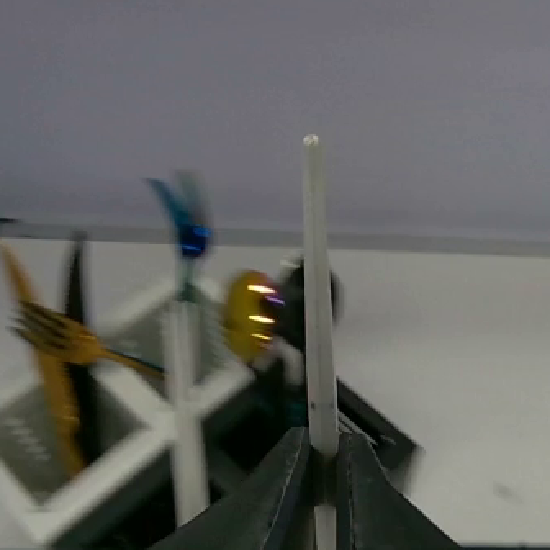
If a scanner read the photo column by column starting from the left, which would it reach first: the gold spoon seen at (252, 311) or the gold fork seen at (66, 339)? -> the gold fork
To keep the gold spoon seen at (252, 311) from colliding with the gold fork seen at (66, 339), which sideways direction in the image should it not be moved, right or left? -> left
